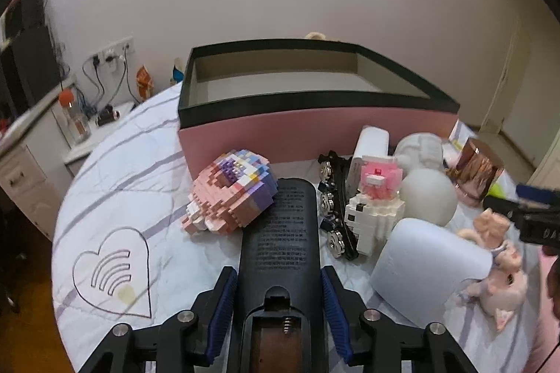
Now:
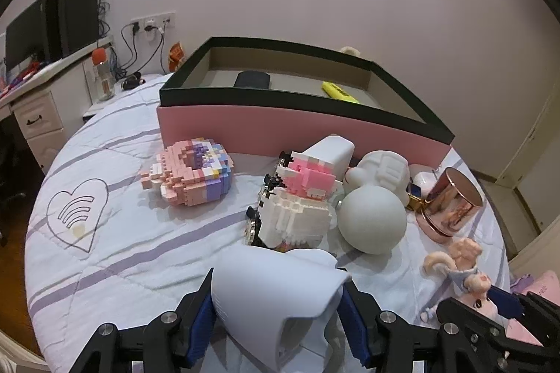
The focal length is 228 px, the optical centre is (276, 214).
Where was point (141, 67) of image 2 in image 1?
[110, 100]
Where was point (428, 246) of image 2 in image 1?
[466, 213]
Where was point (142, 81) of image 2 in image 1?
[116, 113]
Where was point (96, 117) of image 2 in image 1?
[93, 159]
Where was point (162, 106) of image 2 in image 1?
[184, 128]
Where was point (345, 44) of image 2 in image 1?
[310, 31]
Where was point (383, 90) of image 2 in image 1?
[375, 70]
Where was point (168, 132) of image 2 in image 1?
[194, 155]
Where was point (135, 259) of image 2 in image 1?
hidden
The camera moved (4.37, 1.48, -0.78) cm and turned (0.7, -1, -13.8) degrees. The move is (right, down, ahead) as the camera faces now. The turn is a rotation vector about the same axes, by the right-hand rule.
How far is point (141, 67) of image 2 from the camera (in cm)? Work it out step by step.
In image 1: (110, 100)
Lens distortion: too large to triangulate
Depth ≈ 86.8 cm
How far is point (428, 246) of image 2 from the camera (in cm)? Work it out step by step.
In image 1: (466, 213)
Lens distortion: too large to triangulate
Depth ≈ 15.5 cm
